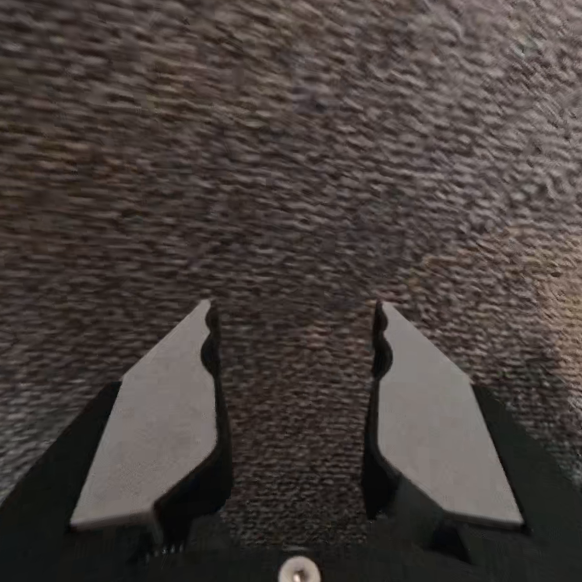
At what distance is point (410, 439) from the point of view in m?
0.072

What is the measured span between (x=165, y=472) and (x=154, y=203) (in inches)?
7.86

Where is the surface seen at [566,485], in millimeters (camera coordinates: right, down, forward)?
(53, 37, 62)

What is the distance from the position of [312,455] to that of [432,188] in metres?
0.222

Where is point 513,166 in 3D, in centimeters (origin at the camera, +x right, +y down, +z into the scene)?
(14.9, -8.1, 24.7)

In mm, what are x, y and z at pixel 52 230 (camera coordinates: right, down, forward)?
(-149, -36, 231)

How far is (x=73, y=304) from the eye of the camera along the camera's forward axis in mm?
240

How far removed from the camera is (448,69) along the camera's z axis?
0.763 feet

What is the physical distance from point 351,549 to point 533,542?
3.1 cm

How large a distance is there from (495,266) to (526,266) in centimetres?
2.5

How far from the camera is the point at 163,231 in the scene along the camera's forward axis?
23.7cm

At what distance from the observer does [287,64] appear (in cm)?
22.5

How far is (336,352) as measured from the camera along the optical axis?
0.263m

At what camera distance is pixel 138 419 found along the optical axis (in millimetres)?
77

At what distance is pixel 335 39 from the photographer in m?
0.225

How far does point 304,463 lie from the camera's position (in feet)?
0.921
